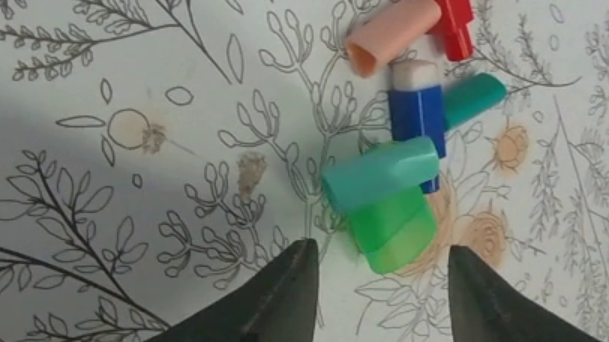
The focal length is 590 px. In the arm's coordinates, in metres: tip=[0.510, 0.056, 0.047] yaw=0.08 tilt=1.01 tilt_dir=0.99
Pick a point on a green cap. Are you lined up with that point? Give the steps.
Green cap: pixel (393, 228)
Going straight down, the gripper lands at: (316, 238)
Offset right in the picture ≈ 0.016 m
Offset up in the picture ≈ 0.003 m
Picture right, in the arm's axes = (cos(yaw), sin(yaw)) = (cos(0.08), sin(0.08)) = (0.997, 0.080)
Picture up, in the arm's axes = (-sin(yaw), cos(yaw)) = (-0.080, 0.997)
Move = offset right · picture right + offset up · picture up = 0.016 · (0.997, 0.080) + 0.003 · (-0.080, 0.997) = (0.016, 0.004) m
Target = tip + move = (0.510, 0.056) + (0.016, 0.004) = (0.526, 0.060) m
Length of the move = √(0.016² + 0.004²) = 0.016 m
Lined up (within 0.02 m)? 0.016 < 0.02, so yes
